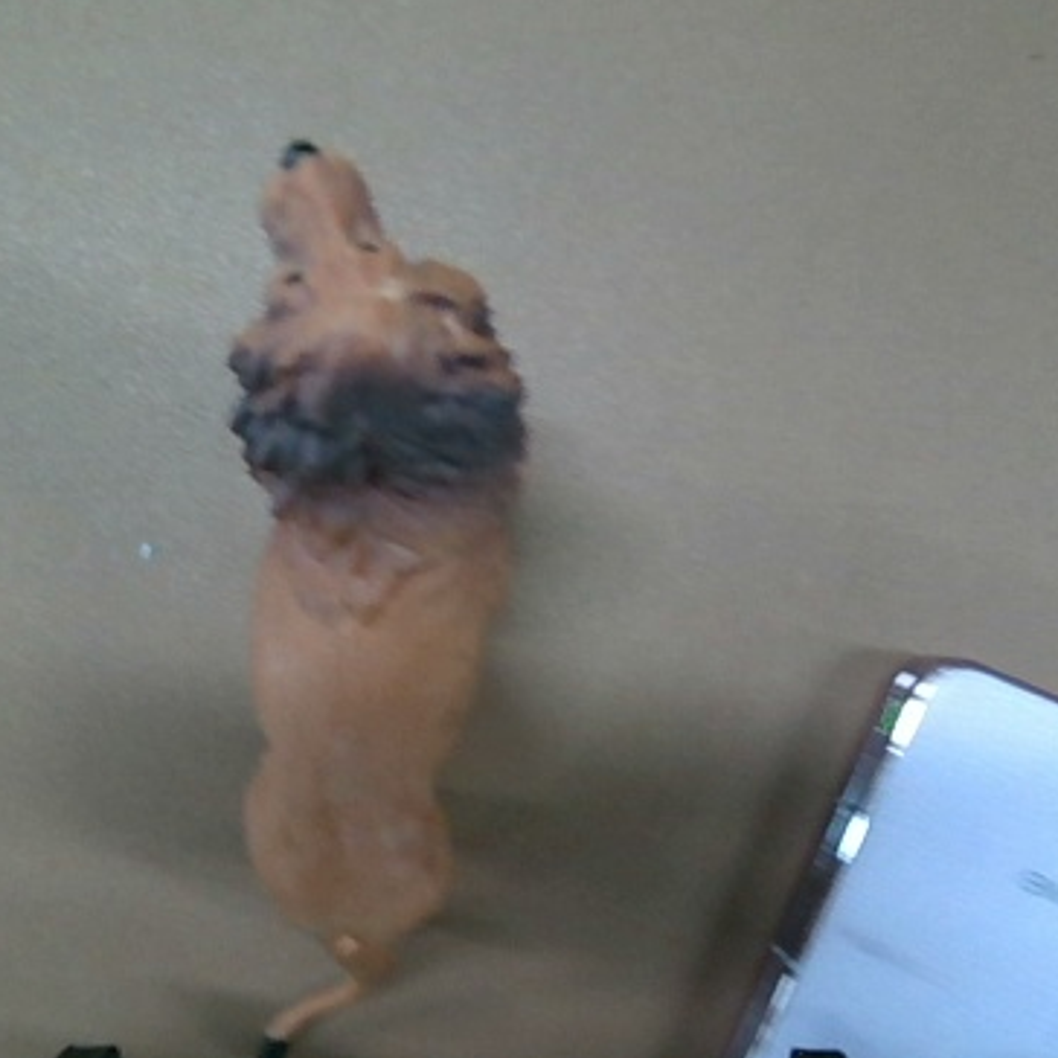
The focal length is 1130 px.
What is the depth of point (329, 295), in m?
0.112
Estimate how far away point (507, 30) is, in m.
0.178
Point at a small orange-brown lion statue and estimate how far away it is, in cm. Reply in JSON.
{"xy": [373, 617], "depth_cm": 13.3}
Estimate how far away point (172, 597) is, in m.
0.185
